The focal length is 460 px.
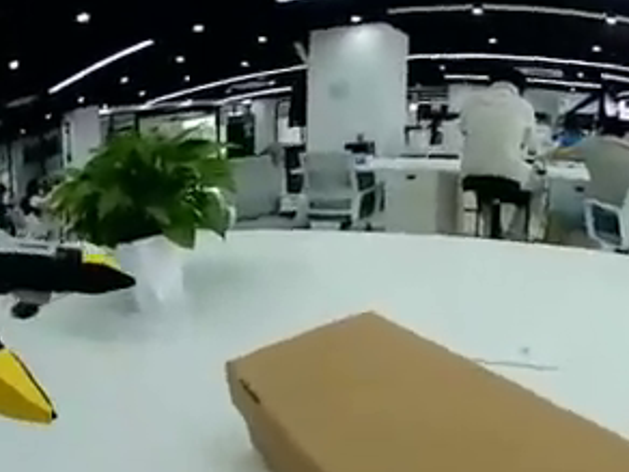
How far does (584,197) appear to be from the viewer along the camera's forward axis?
2.551 meters

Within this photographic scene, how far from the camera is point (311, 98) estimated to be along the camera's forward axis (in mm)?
5990

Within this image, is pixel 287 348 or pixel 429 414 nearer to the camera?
pixel 429 414

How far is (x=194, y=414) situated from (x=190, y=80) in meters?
7.193

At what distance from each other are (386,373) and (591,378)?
282 mm

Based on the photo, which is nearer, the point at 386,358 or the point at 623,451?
the point at 623,451

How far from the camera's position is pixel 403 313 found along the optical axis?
0.651 m

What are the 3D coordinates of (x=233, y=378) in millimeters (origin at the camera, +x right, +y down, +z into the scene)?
(-70, 110, 357)

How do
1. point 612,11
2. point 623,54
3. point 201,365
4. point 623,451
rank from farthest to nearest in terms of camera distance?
point 623,54, point 612,11, point 201,365, point 623,451

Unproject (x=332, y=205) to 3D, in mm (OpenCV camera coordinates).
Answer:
(141, -241, 3683)

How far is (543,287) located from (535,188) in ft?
7.496

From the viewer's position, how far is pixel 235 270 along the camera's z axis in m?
0.965

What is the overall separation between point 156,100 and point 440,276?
7.244 metres

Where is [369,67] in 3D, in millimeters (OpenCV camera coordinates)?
(569, -2239, 5747)

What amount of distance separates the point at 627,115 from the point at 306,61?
4360 mm

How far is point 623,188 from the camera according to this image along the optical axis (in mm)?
2155

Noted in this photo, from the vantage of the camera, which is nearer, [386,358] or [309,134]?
[386,358]

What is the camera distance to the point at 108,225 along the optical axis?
742mm

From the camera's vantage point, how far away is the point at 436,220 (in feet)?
10.832

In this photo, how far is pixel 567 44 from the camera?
534.7 centimetres

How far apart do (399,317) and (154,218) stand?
45.2 cm

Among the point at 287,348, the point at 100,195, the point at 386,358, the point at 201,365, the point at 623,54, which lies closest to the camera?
the point at 386,358

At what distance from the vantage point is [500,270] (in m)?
0.817
